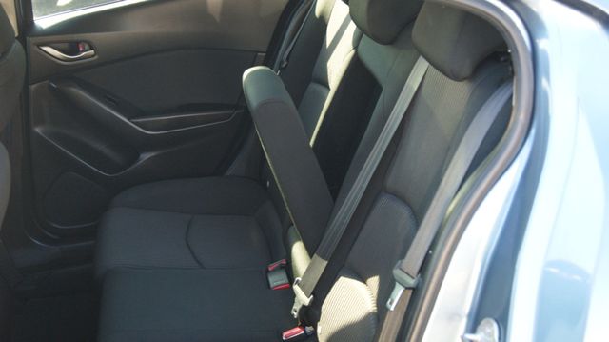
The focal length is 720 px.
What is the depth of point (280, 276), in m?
1.86
